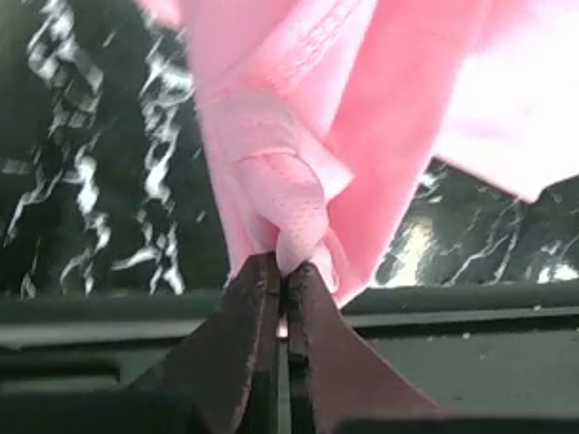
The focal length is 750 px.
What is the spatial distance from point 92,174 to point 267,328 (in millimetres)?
263

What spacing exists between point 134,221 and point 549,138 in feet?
0.710

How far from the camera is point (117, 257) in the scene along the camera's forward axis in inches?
15.19

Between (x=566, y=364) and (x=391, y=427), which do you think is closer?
(x=391, y=427)

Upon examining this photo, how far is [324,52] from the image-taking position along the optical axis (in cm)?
16.2

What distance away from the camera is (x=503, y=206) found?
41.8 cm

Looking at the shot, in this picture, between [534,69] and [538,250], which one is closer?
[534,69]

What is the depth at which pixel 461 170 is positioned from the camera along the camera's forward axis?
395 mm

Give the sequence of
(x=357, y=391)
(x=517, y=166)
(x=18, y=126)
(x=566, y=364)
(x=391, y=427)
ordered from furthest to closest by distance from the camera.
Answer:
(x=566, y=364), (x=517, y=166), (x=18, y=126), (x=357, y=391), (x=391, y=427)

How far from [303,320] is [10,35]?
241mm

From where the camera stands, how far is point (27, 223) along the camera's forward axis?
36.1 cm

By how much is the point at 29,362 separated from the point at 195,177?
151mm

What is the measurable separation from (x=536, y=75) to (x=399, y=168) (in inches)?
7.97

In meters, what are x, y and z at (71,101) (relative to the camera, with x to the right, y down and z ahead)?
(-0.096, -0.051, 0.325)

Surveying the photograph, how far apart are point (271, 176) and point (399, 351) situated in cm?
35.7

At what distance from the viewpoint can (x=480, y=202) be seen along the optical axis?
413 mm

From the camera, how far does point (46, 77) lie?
0.316m

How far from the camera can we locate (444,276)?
445mm

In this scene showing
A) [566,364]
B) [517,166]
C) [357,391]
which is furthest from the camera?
[566,364]

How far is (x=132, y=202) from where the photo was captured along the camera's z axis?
14.40 inches

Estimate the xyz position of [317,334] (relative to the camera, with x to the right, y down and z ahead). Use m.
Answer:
(0.004, 0.016, 0.105)

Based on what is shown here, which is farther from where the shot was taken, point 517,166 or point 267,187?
point 517,166

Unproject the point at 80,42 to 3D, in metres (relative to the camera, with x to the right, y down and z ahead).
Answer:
(-0.088, -0.073, 0.309)
